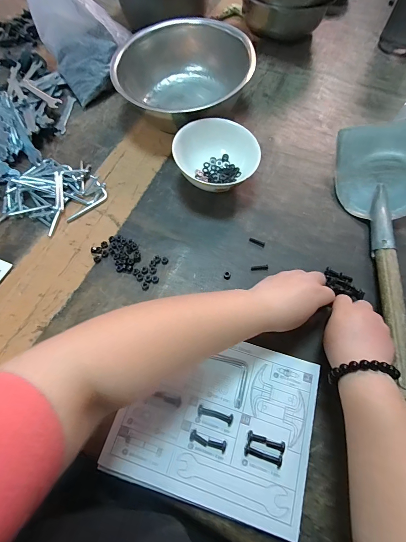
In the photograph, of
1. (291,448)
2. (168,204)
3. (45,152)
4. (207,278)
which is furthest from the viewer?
(45,152)

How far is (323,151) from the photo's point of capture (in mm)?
525

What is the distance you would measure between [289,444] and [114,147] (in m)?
0.541

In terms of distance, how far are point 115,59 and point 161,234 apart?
35.1 cm

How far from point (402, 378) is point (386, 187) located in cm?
29.2

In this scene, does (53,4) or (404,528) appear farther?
(53,4)

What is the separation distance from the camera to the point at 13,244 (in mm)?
446

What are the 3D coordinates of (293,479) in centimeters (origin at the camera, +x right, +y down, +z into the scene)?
(9.3, 21.3, 29.3)

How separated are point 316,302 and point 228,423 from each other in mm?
165

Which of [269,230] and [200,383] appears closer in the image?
[200,383]

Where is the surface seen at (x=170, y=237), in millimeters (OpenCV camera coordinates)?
(-50, -52, 442)

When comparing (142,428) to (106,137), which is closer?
(142,428)

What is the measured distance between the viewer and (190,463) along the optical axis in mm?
301

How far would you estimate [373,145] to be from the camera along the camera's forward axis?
0.464m

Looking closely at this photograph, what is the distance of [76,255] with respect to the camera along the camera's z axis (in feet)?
1.429

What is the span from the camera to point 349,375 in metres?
0.279

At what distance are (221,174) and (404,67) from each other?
54.9cm

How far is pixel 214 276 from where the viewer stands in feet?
1.365

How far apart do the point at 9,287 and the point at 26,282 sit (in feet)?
0.078

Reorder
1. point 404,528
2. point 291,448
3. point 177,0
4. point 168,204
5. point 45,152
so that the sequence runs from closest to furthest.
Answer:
point 404,528 < point 291,448 < point 168,204 < point 45,152 < point 177,0

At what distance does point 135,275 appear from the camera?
41.6 cm

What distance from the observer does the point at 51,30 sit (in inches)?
22.30

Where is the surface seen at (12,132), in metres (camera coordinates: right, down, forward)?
(-0.340, -0.247, 0.510)
